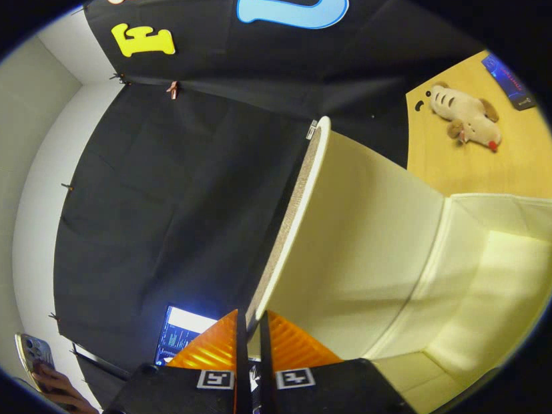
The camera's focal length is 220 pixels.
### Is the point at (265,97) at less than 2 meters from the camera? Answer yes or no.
Yes

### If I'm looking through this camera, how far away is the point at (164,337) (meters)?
It's roughly 0.610 meters from the lens.

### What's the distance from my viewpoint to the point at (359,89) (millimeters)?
Approximately 721 millimeters.

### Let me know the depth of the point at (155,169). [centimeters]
The camera is 84.9 centimeters from the point at (155,169).

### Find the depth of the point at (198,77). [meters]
Close to 0.847 meters.

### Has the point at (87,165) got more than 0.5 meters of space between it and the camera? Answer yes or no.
Yes

